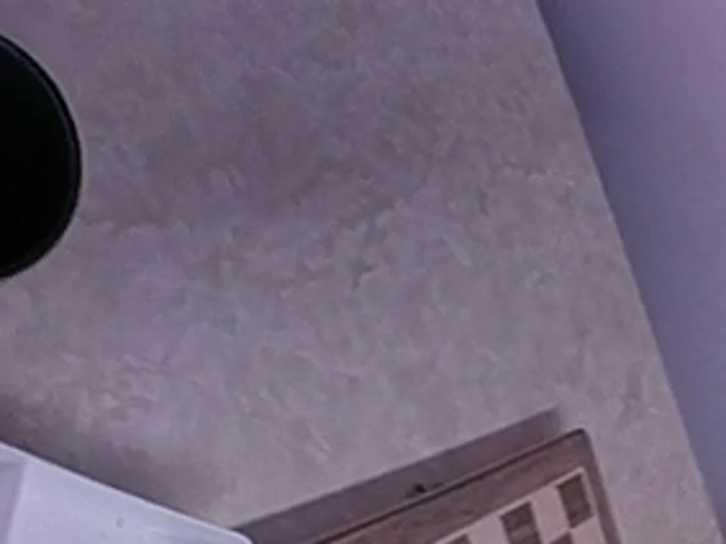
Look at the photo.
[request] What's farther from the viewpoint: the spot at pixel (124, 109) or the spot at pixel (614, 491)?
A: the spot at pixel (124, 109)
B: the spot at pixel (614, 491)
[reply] B: the spot at pixel (614, 491)
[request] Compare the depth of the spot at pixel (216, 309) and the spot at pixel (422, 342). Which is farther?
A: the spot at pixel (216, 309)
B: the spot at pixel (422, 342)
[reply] B: the spot at pixel (422, 342)
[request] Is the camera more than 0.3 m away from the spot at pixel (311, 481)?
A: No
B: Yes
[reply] B: Yes
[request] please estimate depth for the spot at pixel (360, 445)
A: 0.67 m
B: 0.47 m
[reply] B: 0.47 m
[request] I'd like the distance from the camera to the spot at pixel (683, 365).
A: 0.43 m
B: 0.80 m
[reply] B: 0.80 m
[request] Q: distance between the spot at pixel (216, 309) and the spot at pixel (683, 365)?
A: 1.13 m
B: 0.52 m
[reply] B: 0.52 m
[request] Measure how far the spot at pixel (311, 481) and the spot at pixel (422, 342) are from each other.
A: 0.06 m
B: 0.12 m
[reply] B: 0.12 m
